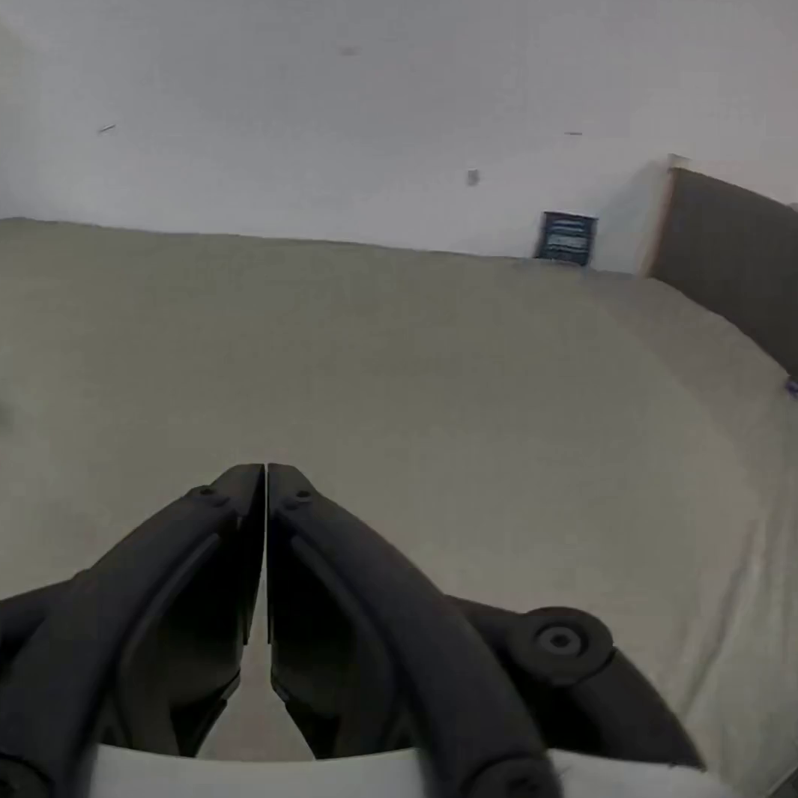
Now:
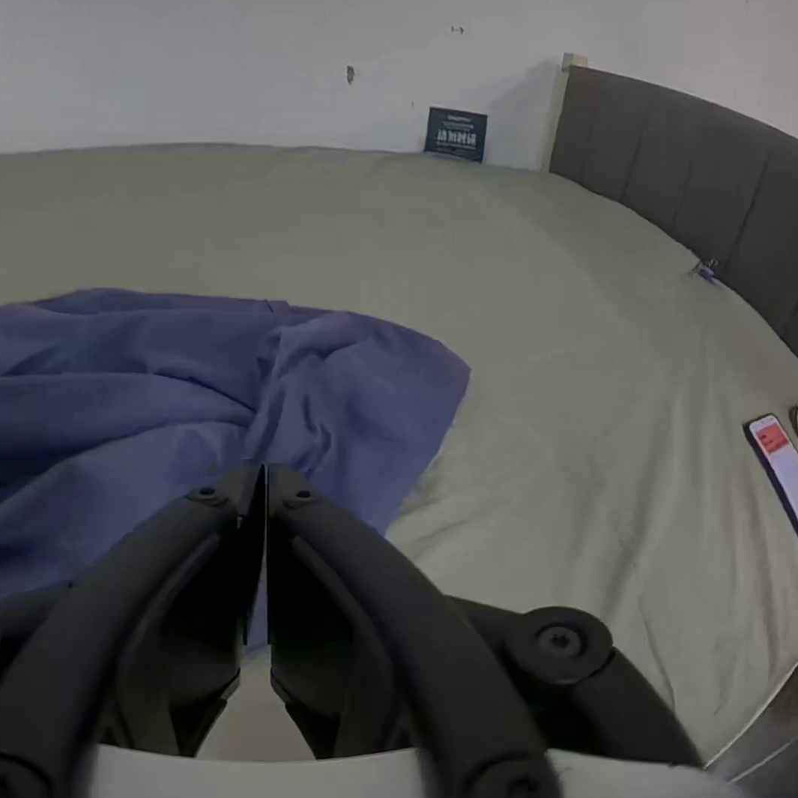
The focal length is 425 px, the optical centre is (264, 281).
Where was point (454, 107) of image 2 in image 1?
[565, 211]
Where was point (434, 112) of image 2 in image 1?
[547, 216]
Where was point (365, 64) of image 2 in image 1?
[485, 168]
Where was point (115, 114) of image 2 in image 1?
[239, 202]
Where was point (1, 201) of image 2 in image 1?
[139, 293]
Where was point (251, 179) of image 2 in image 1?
[388, 291]
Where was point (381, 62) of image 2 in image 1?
[500, 167]
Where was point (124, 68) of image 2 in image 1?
[251, 158]
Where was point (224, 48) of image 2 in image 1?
[352, 146]
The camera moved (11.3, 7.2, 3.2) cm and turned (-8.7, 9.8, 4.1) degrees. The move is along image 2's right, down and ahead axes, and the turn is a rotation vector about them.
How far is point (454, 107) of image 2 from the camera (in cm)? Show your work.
Same point in image 1: (565, 211)
Lens distortion: too large to triangulate
Depth ≈ 99.2 cm
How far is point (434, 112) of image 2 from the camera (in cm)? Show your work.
Same point in image 1: (547, 216)
Lens distortion: too large to triangulate
Depth ≈ 100.2 cm
